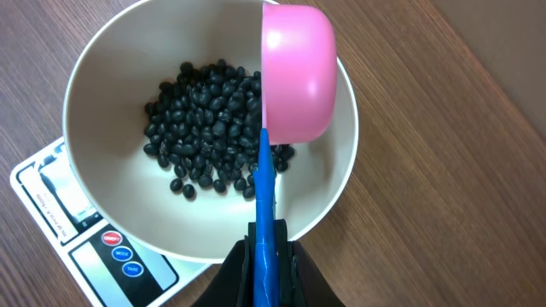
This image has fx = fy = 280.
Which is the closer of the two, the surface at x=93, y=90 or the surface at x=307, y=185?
Going with the surface at x=93, y=90.
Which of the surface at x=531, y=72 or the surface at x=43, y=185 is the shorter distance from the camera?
The surface at x=43, y=185 is in front.
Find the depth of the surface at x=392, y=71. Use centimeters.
The camera is 31.1 centimeters from the surface at x=392, y=71.
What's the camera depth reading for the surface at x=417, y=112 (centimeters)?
The surface at x=417, y=112 sits about 30.7 centimeters away.
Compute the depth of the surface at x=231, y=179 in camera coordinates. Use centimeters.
It's roughly 21.4 centimeters from the lens.
